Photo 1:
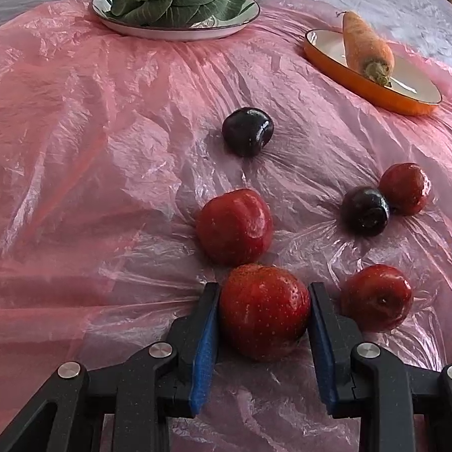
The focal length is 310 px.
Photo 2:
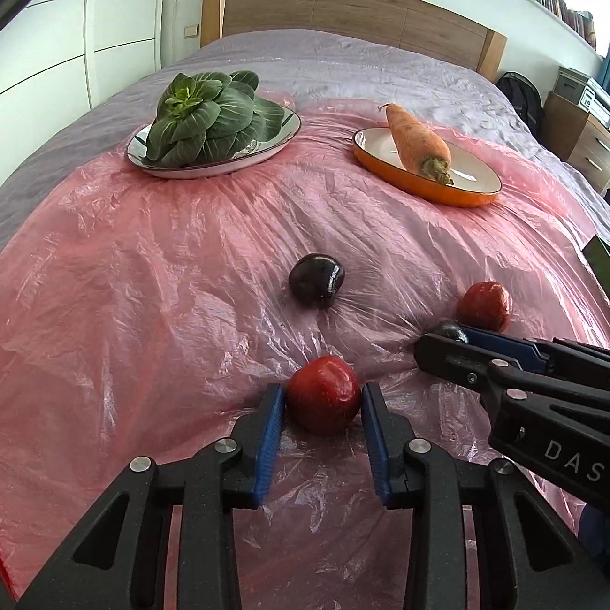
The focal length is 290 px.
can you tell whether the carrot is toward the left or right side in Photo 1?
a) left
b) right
b)

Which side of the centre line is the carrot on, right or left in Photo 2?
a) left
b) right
b)

